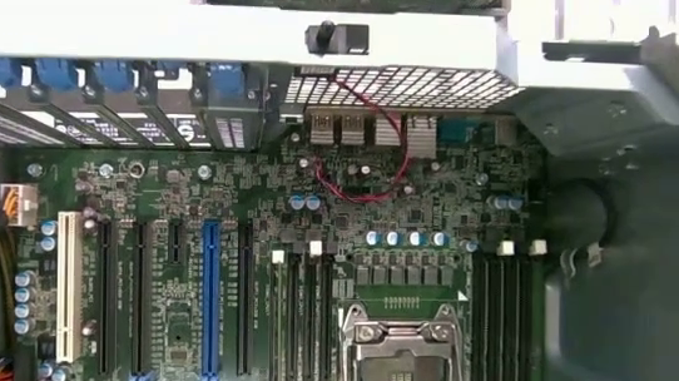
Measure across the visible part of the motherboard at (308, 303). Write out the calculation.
Physical size ≈ 27.2 cm
Edge pixels: (17, 326), (472, 291)
Apparent size = √((472 - 17)² + (326 - 291)²) = 456 px
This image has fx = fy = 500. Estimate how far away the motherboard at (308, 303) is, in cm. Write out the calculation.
Depth = focal length × physical size / apparent size = 500 × 27.2 / 456 = 29.8 cm
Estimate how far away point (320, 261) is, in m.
0.295
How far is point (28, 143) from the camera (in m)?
0.277
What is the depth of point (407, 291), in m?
0.303
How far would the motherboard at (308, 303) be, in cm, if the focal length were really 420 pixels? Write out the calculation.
Depth = focal length × physical size / apparent size = 420 × 27.2 / 456 = 25.1 cm
